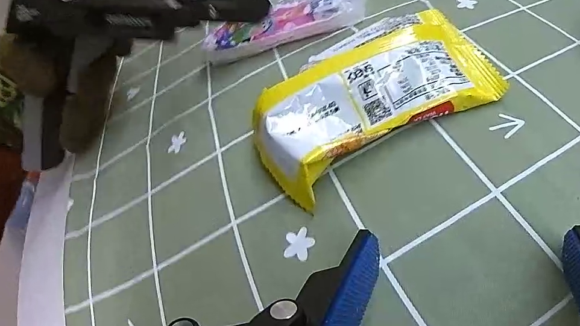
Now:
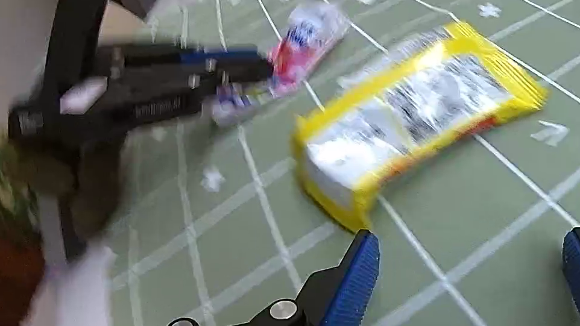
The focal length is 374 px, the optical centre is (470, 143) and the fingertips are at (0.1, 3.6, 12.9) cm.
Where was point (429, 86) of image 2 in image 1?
[391, 68]
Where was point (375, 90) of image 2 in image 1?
[338, 68]
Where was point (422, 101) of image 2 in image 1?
[381, 82]
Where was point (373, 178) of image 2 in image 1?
[323, 153]
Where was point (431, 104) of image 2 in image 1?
[390, 85]
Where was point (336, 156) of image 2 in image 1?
[291, 129]
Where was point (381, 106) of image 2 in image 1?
[341, 84]
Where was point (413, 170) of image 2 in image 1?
[363, 149]
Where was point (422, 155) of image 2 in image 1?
[374, 135]
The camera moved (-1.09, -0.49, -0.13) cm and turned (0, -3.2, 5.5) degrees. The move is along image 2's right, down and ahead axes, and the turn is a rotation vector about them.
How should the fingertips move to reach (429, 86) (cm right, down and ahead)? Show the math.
Match in image 1: (391, 68)
Lens distortion: too large to triangulate
Depth ≈ 16.2 cm
Right of the camera = (x - centre x) * depth / focal length = (429 - 470) * 16.2 / 374 = -1.8 cm
Down from the camera = (y - centre y) * depth / focal length = (86 - 143) * 16.2 / 374 = -2.5 cm
Offset = (right, down, depth) - fingertips = (-1.8, -2.5, 16.2) - (0.1, 3.6, 12.9) = (-1.9, -6.1, 3.3) cm
Would closing now pinch that exact spot? no
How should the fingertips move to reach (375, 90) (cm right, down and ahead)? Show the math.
Match in image 1: (338, 68)
Lens distortion: too large to triangulate
Depth ≈ 15.6 cm
Right of the camera ≈ -4.1 cm
Down from the camera ≈ -2.3 cm
Offset = (right, down, depth) - fingertips = (-4.1, -2.3, 15.6) - (0.1, 3.6, 12.9) = (-4.2, -5.9, 2.7) cm
Would closing now pinch that exact spot? no
